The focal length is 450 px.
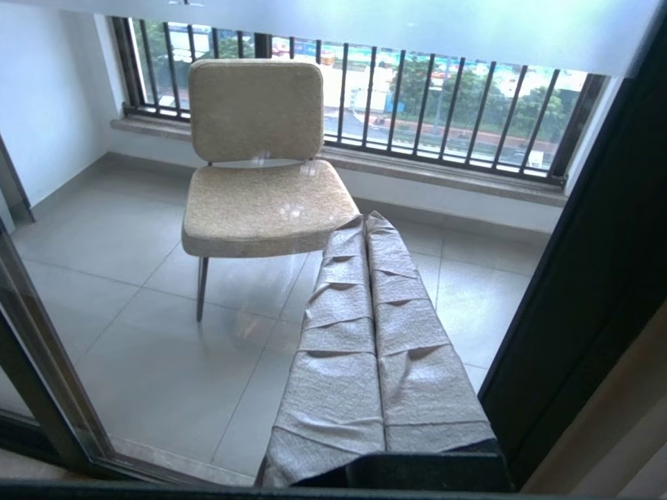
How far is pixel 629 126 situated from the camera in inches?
15.97

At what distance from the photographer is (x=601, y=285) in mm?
504

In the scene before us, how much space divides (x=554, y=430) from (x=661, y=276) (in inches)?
11.48

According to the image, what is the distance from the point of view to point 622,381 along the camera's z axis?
544 mm

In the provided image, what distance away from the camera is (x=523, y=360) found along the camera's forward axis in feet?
1.967

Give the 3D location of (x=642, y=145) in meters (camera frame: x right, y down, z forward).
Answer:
(0.282, -0.095, 0.412)

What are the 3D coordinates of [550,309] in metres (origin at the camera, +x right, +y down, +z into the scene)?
(0.262, 0.072, 0.544)

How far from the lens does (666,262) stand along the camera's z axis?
0.466 metres

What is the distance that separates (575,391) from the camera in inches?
23.60

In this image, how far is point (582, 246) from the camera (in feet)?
1.590

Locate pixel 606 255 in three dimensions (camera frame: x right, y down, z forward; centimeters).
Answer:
(29.2, 0.7, 48.3)

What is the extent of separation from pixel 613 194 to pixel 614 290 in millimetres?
122

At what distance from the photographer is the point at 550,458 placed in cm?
67.2

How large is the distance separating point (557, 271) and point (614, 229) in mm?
75

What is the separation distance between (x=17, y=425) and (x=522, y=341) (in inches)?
53.43

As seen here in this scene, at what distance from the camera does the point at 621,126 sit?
1.340 ft
